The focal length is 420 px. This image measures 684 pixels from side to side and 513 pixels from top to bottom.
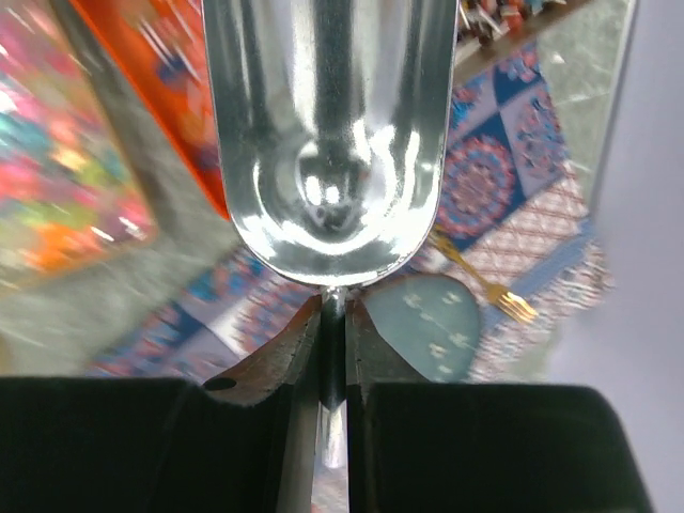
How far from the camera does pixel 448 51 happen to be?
101 mm

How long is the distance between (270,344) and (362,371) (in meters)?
0.027

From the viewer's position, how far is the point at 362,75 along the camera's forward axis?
0.103m

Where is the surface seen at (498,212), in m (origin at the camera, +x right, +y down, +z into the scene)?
(0.165, -0.047, 0.468)

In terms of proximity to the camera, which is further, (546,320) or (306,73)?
(546,320)

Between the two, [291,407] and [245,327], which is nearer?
[291,407]

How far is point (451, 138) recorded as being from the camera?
0.407m

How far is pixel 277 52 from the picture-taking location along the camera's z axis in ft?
0.331

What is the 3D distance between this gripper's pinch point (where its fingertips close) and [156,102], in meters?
0.227

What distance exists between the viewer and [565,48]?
0.423m

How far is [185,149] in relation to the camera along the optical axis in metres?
0.308

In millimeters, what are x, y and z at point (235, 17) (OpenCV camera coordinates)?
(-27, -56, 98)

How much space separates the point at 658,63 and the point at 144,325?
0.574m

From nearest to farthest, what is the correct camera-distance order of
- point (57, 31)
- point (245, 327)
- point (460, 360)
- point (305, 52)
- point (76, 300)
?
1. point (305, 52)
2. point (57, 31)
3. point (76, 300)
4. point (245, 327)
5. point (460, 360)

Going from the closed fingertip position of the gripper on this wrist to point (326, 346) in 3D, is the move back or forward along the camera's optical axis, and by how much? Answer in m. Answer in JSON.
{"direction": "back", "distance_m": 0.035}

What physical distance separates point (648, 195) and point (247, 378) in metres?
0.559

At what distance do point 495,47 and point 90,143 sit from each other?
0.329 metres

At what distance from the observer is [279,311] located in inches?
15.78

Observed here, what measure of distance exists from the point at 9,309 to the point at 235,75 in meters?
0.313

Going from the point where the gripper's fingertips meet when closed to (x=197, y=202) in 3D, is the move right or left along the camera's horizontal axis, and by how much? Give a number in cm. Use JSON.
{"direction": "left", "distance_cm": 11.6}

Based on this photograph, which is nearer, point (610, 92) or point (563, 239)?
point (610, 92)

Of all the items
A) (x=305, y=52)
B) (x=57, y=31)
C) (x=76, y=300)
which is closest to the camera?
(x=305, y=52)

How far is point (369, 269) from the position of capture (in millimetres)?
124

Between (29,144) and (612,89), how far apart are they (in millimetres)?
557

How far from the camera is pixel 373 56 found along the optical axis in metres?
0.100

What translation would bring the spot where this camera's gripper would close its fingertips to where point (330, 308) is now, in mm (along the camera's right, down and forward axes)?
(-1, -2, -24)

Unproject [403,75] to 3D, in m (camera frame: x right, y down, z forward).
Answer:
(0.013, -0.044, 0.104)
